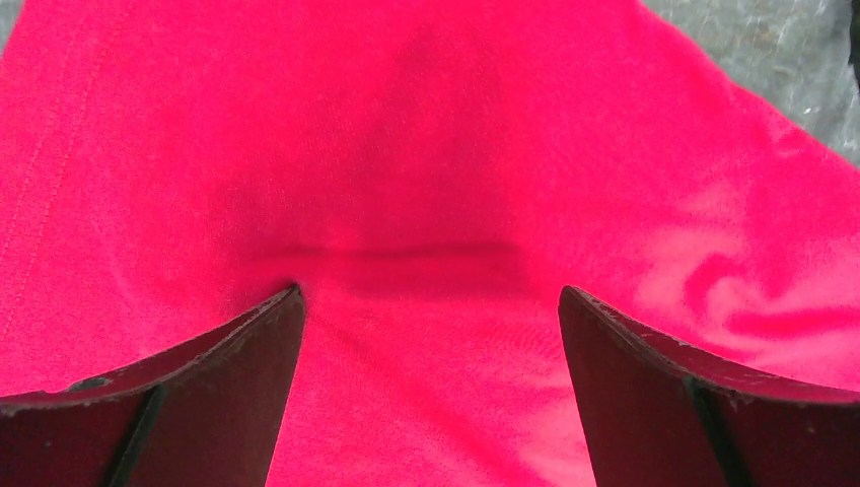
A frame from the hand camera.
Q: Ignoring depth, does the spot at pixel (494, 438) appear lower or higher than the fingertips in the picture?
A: Lower.
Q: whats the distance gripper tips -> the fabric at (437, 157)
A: About 4.8 cm.
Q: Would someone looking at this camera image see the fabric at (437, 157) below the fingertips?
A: No.
